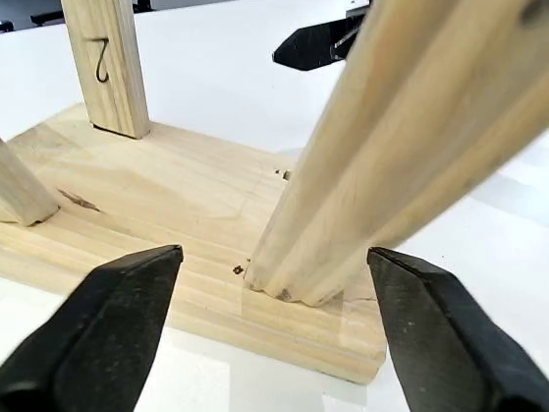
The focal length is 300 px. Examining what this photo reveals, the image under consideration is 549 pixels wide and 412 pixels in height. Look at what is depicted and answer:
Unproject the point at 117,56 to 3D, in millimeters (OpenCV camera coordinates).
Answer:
(-94, -89, 191)

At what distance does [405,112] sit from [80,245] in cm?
14.8

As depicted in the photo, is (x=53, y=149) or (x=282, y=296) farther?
(x=53, y=149)

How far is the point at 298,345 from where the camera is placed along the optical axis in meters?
0.129

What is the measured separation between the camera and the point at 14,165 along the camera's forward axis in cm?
13.9

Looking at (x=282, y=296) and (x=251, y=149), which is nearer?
(x=282, y=296)

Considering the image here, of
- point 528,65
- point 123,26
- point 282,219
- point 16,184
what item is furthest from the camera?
point 123,26

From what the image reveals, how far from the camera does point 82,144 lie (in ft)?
0.675

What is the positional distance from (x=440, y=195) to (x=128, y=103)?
7.79 inches

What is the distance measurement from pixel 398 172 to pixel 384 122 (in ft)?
0.045

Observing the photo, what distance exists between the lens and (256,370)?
0.444 feet

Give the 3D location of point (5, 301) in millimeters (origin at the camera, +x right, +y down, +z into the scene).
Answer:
(-131, 46, 144)

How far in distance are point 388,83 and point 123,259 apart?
0.081 meters

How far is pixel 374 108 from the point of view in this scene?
0.073 meters

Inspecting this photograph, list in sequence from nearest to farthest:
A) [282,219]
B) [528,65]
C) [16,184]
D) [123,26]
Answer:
[528,65] < [282,219] < [16,184] < [123,26]

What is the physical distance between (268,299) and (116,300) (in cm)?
8.3

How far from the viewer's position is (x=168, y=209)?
6.69 inches

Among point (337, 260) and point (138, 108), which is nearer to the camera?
point (337, 260)

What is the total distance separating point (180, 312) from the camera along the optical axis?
0.447 feet

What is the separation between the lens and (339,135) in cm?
8.0

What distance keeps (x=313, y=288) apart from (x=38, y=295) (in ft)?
0.448

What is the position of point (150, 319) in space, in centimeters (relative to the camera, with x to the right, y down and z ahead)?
(-3.2, 2.9, 7.6)

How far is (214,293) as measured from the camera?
0.134 meters
